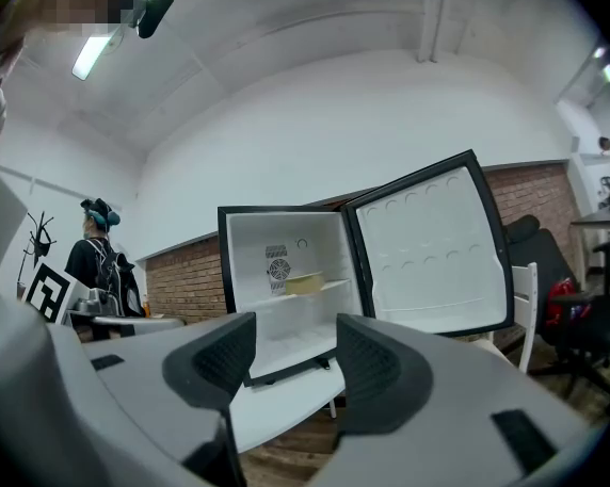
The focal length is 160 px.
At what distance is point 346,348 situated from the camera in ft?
0.27

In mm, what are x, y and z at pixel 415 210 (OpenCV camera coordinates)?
(306, -89, 395)

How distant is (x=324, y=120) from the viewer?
3.333 feet

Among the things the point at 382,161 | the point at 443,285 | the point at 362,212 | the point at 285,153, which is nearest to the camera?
the point at 443,285

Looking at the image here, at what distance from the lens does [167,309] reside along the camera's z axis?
1295mm

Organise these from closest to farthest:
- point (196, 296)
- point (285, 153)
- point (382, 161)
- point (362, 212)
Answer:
point (362, 212) < point (382, 161) < point (285, 153) < point (196, 296)

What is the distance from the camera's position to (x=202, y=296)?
119.1 centimetres

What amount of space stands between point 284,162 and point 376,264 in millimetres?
922

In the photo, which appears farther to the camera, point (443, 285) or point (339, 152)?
point (339, 152)

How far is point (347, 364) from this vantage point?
7.9 centimetres

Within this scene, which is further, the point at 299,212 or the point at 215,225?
the point at 215,225

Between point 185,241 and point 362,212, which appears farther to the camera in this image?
point 185,241

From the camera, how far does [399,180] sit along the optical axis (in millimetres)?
411

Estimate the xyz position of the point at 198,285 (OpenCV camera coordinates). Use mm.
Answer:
(-915, 369, 1214)

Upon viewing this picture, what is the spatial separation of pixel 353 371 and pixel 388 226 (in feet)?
1.47

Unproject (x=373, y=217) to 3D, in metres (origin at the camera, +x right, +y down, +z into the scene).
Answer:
(0.212, -0.078, 0.474)

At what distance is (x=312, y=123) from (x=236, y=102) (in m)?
0.95

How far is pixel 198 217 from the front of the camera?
1.16m

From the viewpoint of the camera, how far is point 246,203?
1.06m

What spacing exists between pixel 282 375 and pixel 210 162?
1.55m

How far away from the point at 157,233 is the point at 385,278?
1.97 metres

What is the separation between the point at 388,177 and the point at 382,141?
0.28 m

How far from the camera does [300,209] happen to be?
488 mm
